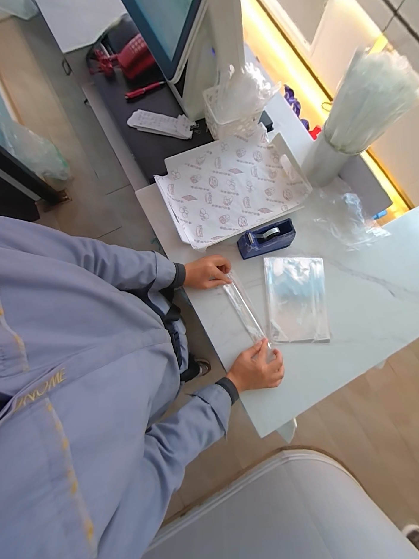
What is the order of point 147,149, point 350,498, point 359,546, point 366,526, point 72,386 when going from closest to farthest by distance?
point 72,386
point 147,149
point 359,546
point 366,526
point 350,498

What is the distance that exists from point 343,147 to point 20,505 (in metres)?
0.719

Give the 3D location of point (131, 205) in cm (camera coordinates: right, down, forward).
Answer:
(-62.3, -59.3, 159.5)

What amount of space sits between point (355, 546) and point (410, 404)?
0.893m

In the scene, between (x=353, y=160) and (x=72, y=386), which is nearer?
(x=72, y=386)

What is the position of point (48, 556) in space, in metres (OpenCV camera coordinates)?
(-0.108, 0.186, 0.134)

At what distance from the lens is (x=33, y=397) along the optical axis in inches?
6.50

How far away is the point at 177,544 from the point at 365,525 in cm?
94.1

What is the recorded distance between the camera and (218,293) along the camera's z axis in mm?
534

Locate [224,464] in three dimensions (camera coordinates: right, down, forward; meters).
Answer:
(0.090, 1.138, 1.232)

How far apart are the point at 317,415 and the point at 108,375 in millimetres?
1692

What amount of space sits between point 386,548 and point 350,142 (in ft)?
5.146

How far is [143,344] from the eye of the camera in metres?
0.331

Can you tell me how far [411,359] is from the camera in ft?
4.565

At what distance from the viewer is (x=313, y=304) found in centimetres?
53.5

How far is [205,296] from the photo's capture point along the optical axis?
1.753 ft

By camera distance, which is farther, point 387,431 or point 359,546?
point 387,431

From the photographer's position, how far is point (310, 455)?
4.040 ft

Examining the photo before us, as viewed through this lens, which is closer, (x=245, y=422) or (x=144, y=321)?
(x=144, y=321)

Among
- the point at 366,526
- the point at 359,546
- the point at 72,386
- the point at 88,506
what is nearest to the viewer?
the point at 88,506

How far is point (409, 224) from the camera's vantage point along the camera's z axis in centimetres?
57.3

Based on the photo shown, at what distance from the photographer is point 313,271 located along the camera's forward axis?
0.551 metres

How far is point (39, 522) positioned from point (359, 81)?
2.228 feet
